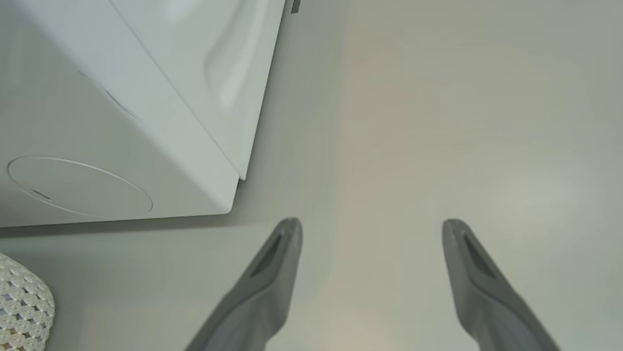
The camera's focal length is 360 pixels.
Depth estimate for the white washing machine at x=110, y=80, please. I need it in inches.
About 9 inches from the camera.
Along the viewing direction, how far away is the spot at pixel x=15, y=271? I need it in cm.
35 centimetres from the camera.
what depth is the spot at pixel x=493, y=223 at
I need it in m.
It's roughly 0.31 metres from the lens.
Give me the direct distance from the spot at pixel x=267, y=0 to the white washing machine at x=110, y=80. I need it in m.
About 0.35 metres apart.
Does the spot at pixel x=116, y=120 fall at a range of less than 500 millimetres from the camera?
Yes
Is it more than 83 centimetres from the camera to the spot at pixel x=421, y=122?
No
